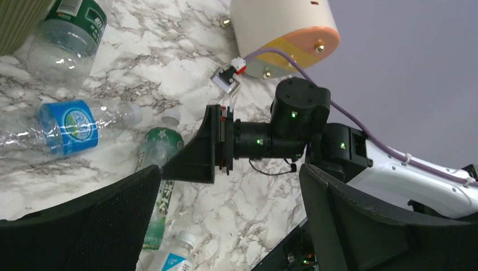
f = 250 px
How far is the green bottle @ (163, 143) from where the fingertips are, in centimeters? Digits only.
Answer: 24.2
